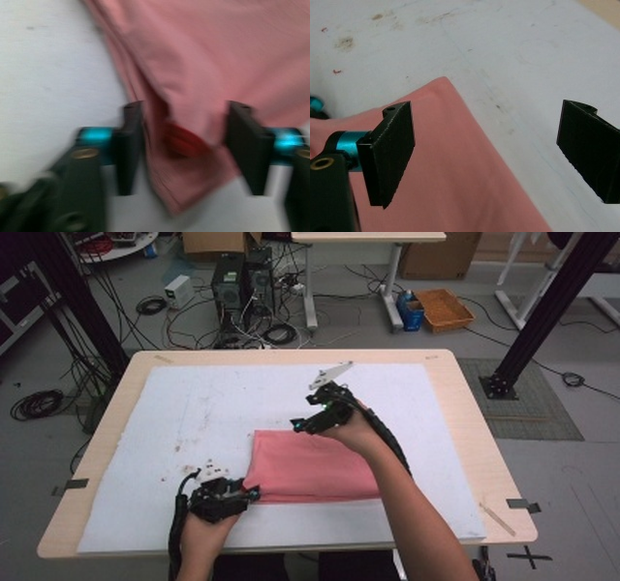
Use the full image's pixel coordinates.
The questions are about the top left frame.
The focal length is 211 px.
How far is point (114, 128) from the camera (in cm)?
7.9
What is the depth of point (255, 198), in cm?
11.0
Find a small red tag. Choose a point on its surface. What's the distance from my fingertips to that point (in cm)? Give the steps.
Where the fingertips would meet: pixel (184, 130), depth ≈ 11.4 cm
Small red tag: pixel (181, 140), depth ≈ 9.3 cm
Ahead = object depth - fingertip depth = 9.3 - 11.4 = -2.1 cm
Right of the fingertips ≈ -0.3 cm
Down from the fingertips ≈ 0.3 cm
Total distance = sqrt(ahead^2 + right^2 + down^2) = sqrt((-2.1)^2 + (-0.3)^2 + 0.3^2) = 2.1 cm
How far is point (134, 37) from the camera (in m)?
0.12
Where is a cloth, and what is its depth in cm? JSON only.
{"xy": [252, 47], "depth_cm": 16.5}
